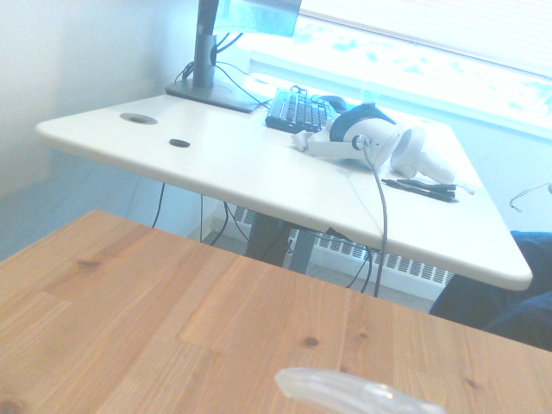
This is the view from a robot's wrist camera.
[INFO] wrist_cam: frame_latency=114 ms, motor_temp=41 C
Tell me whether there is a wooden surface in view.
Yes, there is.
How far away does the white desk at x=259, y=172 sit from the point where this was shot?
94.4 cm
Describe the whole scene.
A wooden surface fills the foreground, with a clear, shiny piece at its bottom edge. Behind it is a white desk holding a monitor on a stand, a dark keyboard, a mouse and a white headset with a cable. Bright light comes through a window at the back, and cables hang below the desk.
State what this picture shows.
A white desk with a monitor, a keyboard and a white headset stands behind a wooden surface, near a window.
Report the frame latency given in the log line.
The frame latency is 114 ms.
